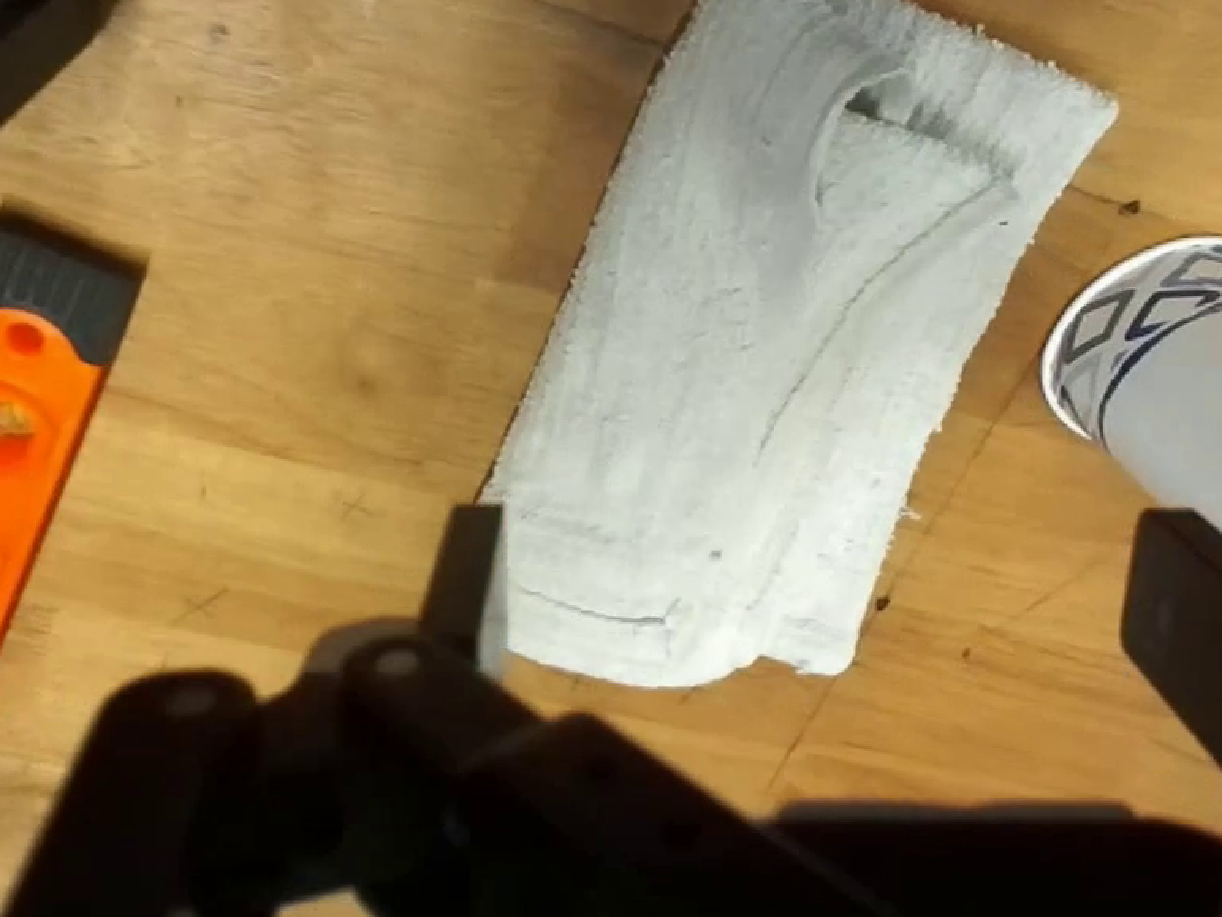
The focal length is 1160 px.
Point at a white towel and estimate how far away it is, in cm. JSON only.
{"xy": [853, 148], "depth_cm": 27.5}
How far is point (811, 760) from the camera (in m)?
0.440
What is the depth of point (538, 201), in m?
0.315
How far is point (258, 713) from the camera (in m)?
0.110
